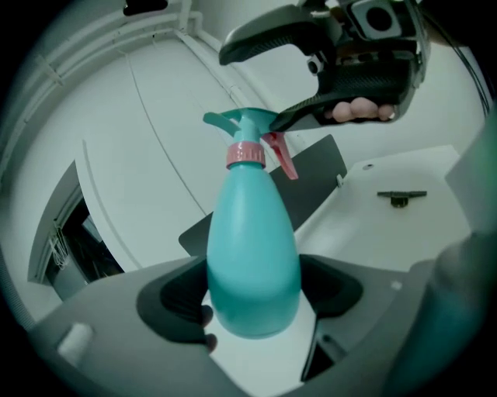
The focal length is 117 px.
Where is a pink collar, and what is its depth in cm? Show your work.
Position in the image: (245, 155)
Edge pixels: (227, 155), (264, 154)
Apparent size = √((264 − 227)² + (155 − 154)²) = 37 px
Actual size ≈ 3.3 cm
Depth = focal length × actual size / apparent size = 117 × 3.3 / 37 = 10.4 cm
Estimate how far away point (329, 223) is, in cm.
35.0
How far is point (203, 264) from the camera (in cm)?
8.4
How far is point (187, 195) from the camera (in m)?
0.524
